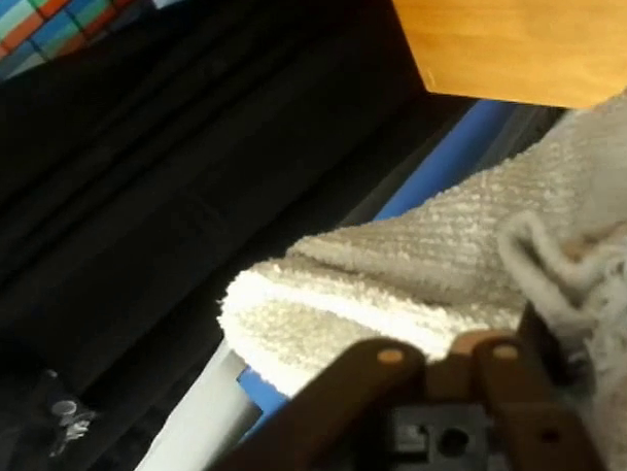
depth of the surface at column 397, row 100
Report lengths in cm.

85.7 cm

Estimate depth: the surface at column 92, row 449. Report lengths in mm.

730 mm

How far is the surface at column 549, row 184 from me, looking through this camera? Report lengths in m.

0.158 m

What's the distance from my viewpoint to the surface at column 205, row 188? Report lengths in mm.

736 mm

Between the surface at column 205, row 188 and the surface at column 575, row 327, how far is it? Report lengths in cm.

62.6 cm

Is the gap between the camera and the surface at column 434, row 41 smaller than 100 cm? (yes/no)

yes

